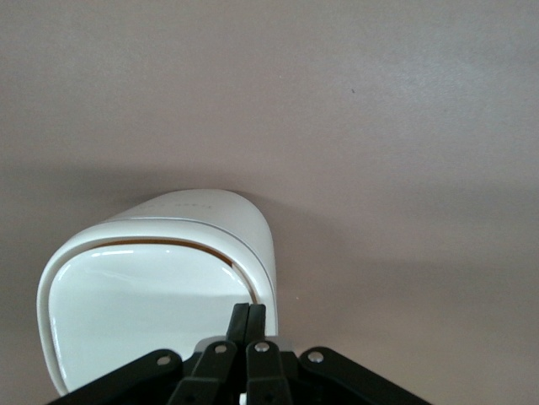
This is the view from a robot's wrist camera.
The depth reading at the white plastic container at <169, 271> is 16.1 cm.
